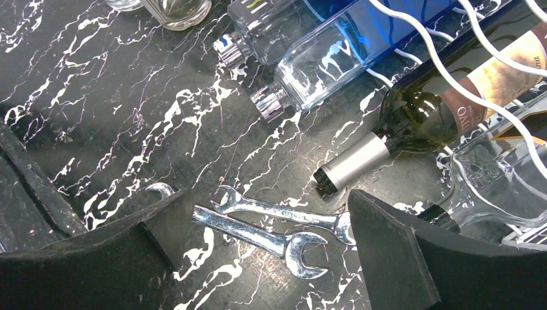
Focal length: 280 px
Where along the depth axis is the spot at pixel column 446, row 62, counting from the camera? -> 0.242 m
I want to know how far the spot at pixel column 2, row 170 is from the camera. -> 0.395 m
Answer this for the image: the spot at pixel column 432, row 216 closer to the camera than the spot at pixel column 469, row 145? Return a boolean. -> True
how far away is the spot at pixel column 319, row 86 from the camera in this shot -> 0.260 m
